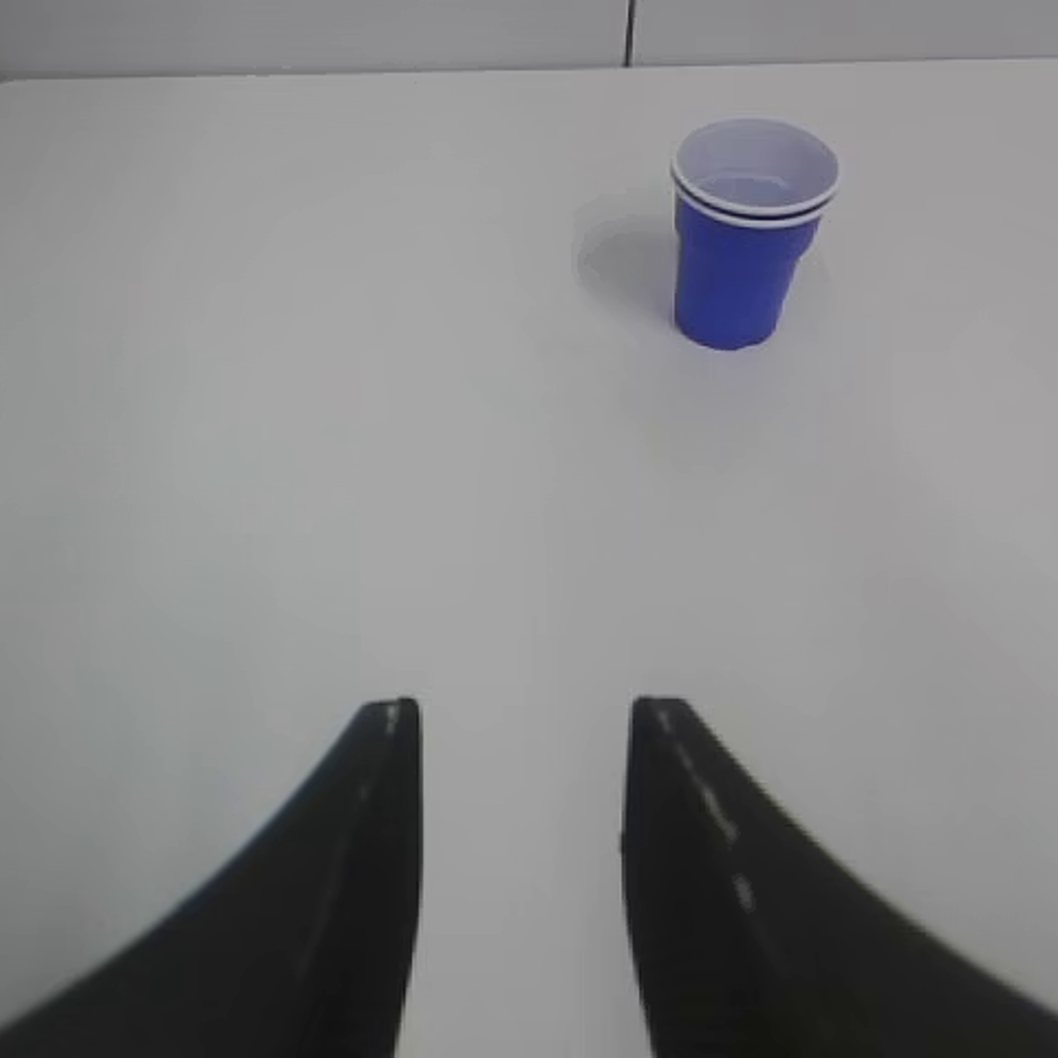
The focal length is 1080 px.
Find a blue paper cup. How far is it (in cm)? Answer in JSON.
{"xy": [754, 181], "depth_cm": 51.2}
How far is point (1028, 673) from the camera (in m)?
0.406
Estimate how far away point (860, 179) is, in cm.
61.7
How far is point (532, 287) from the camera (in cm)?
55.4
